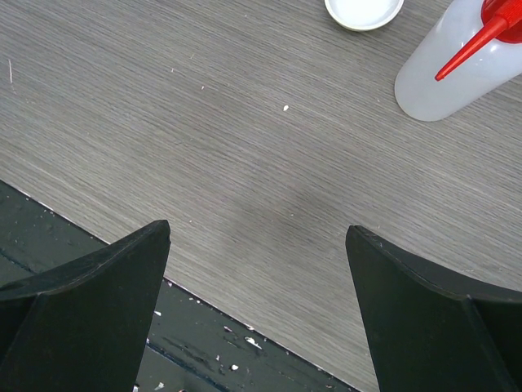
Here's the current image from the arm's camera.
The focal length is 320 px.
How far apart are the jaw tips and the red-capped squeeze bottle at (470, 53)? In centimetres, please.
13.0
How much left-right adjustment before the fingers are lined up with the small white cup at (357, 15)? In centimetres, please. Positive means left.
-8.5
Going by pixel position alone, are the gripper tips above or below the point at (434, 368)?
above
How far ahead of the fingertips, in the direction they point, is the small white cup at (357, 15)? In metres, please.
0.215
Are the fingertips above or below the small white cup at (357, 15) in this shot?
below
